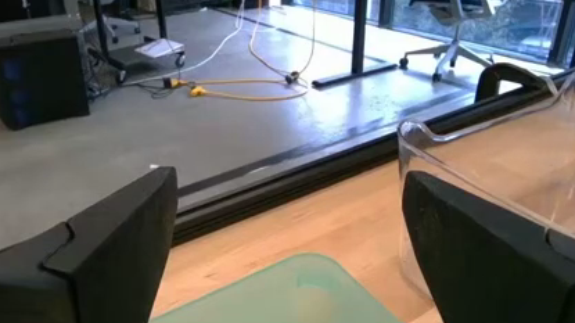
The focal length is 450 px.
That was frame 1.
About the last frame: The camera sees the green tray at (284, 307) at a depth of 9 inches.
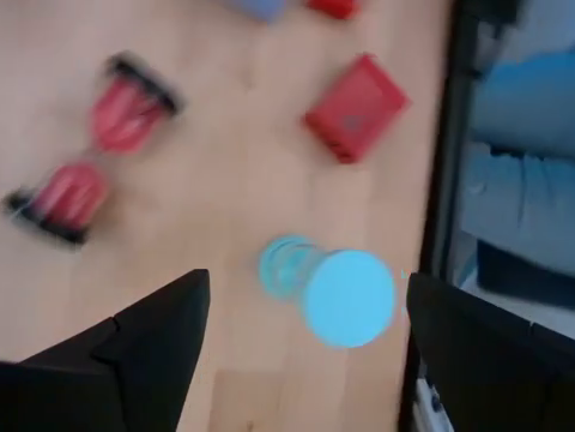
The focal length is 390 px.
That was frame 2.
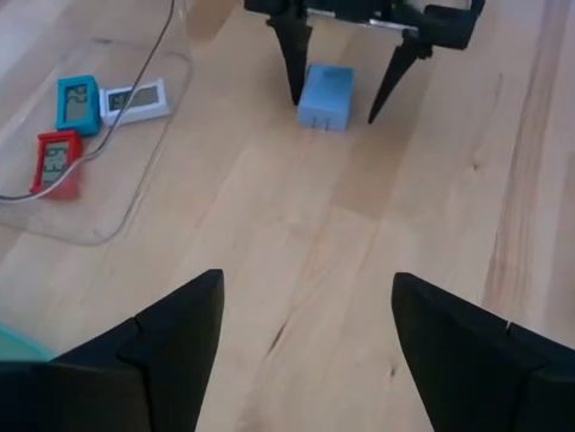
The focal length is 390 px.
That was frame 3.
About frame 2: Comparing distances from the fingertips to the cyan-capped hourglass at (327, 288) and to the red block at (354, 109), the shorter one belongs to the cyan-capped hourglass.
